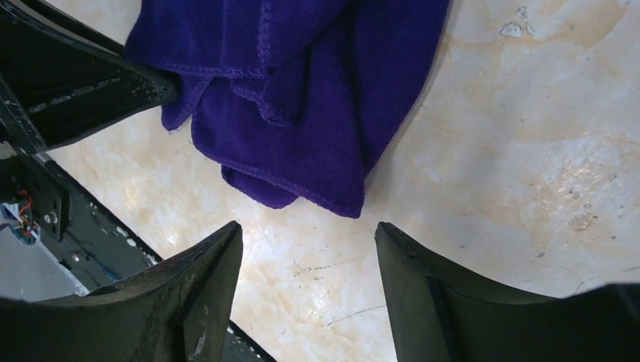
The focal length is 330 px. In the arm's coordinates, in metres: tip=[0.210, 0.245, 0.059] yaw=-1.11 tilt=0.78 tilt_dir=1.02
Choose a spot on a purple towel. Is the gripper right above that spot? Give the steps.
Purple towel: at (303, 71)
Spot straight below the gripper: (334, 213)
Gap right in the image: about -0.018 m
Gap up in the image: about 0.072 m
Image right, in the arm's axes = (cos(yaw), sin(yaw)) = (cos(-1.11), sin(-1.11)) = (0.445, -0.896)
Image up, in the arm's axes = (-sin(yaw), cos(yaw)) = (0.896, 0.445)
Move = gap right * image right + gap up * image up = -0.018 * (0.445, -0.896) + 0.072 * (0.896, 0.445) = (0.057, 0.048) m
Goal = tip + move = (0.210, 0.245) + (0.057, 0.048) = (0.267, 0.293) m
Length of the move = sqrt(0.057^2 + 0.048^2) = 0.075 m
Lined up (within 0.02 m)? 0.075 >= 0.02, so no
